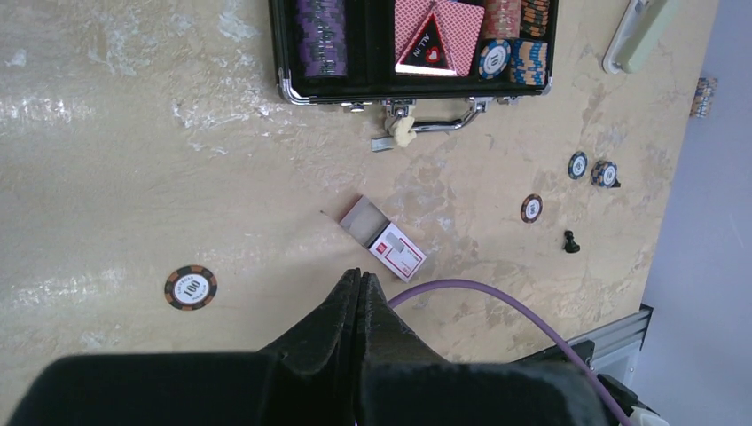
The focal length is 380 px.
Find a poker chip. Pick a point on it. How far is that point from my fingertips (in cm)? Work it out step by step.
Where the fingertips would meet: pixel (361, 279), depth: about 14.8 cm
Poker chip: pixel (191, 281), depth: about 31.5 cm
Forward = object depth - fingertip depth = 31.5 - 14.8 = 16.7 cm
Right of the fingertips: about -15.0 cm
Down from the fingertips: about 3.0 cm
Straight-line distance = sqrt(forward^2 + right^2 + down^2) = sqrt(16.7^2 + (-15.0)^2 + 3.0^2) = 22.6 cm
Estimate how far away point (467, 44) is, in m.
0.361
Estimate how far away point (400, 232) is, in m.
0.394
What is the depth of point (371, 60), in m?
0.327
